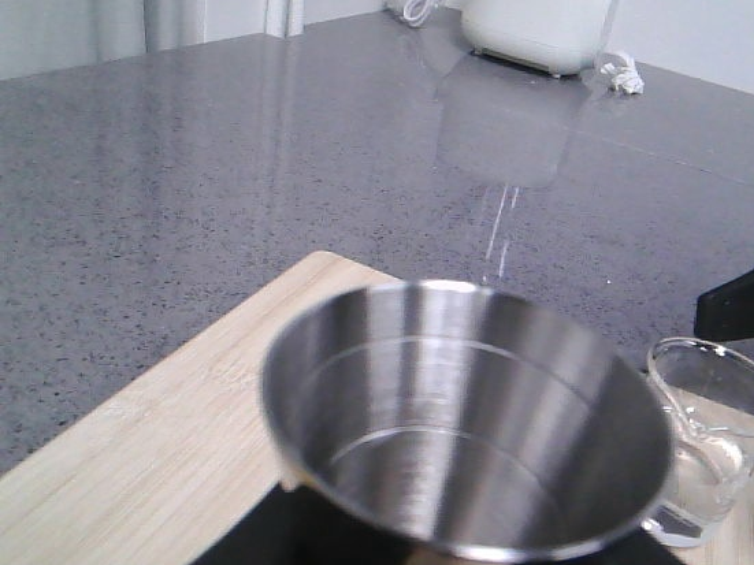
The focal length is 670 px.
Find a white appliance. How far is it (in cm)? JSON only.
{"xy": [552, 30], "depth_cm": 93.3}
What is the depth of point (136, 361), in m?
0.289
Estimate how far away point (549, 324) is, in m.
0.099
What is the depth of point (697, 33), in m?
1.189
